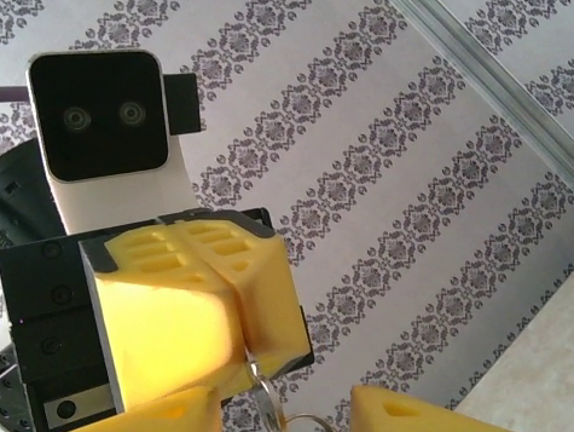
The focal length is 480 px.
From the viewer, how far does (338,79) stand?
760mm

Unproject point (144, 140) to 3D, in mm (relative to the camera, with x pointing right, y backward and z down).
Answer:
(-51, -170, -27)

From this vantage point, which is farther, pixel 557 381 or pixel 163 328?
pixel 557 381

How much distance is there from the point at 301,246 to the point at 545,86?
442 mm

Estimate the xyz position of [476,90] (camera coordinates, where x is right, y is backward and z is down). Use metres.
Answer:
(0.310, -0.783, -0.206)

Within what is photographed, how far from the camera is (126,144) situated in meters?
0.17

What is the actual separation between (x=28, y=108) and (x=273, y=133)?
0.37m

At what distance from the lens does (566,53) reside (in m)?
0.65

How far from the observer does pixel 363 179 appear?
759 millimetres

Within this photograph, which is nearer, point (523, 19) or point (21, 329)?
point (21, 329)

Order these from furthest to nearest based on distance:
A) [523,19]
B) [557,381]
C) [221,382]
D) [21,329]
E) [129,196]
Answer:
1. [523,19]
2. [557,381]
3. [129,196]
4. [21,329]
5. [221,382]

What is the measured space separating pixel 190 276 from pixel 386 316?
2.249 feet

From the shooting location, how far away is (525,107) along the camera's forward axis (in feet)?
2.51

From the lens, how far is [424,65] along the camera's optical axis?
775 millimetres

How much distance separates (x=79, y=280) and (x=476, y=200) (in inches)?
28.69

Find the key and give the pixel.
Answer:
[262, 396]

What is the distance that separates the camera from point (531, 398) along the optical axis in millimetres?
581

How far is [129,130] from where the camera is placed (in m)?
0.17
